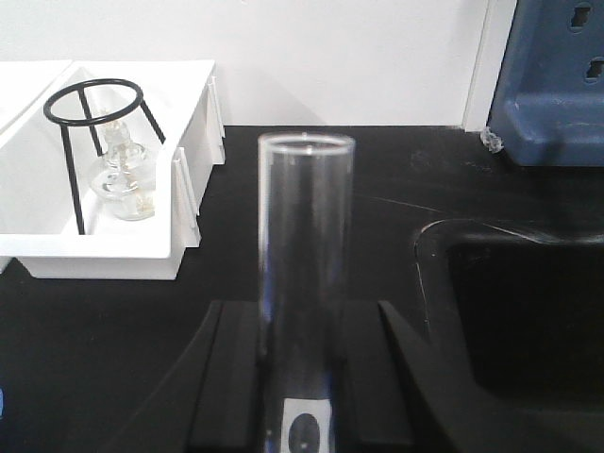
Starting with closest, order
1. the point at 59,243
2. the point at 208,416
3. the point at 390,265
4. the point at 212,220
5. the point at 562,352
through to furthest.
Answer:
1. the point at 208,416
2. the point at 59,243
3. the point at 390,265
4. the point at 212,220
5. the point at 562,352

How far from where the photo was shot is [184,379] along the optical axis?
8.3cm

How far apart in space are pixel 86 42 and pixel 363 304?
0.569m

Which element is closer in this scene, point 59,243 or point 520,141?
point 59,243

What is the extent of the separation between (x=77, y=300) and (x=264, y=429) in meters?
0.357

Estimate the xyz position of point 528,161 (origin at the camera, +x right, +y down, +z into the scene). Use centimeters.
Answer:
(23.8, -5.5, 49.5)

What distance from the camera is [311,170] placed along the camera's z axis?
86mm

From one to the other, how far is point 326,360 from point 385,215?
0.384 meters

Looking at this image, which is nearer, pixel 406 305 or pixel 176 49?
pixel 406 305

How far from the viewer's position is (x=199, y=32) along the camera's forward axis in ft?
1.771

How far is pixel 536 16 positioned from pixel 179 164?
0.388 metres

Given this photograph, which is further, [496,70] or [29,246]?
[496,70]

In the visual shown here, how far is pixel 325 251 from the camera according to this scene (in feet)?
0.301

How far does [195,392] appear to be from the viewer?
80 mm

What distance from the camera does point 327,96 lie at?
58.2cm

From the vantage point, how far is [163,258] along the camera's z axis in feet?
1.176

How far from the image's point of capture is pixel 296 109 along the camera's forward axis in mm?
596

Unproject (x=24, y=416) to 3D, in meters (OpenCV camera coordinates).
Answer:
(-0.191, 0.139, 0.324)

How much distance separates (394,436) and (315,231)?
0.037m

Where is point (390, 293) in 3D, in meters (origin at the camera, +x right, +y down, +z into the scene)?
(0.074, 0.067, 0.395)

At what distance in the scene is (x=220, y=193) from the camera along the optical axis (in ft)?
1.642

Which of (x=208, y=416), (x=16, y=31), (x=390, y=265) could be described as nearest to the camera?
(x=208, y=416)

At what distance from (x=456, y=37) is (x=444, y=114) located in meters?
0.096
